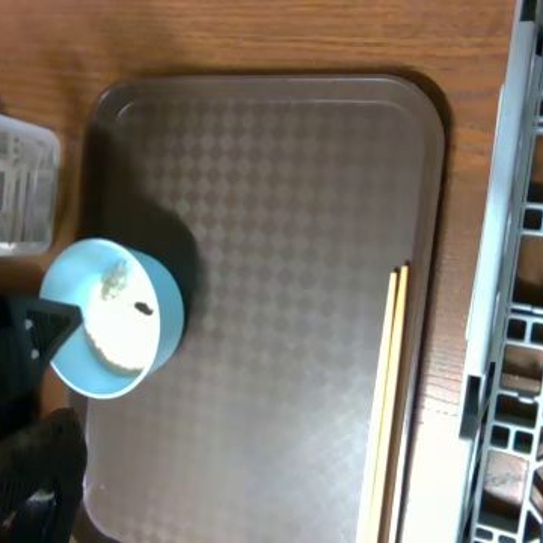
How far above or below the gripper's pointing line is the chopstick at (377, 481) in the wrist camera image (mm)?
Down: 203 mm.
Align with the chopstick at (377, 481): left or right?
Right.
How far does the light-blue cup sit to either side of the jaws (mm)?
Left: 199 mm.
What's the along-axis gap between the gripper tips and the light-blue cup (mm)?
282 mm.
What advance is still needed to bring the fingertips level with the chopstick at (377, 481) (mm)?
175 mm.
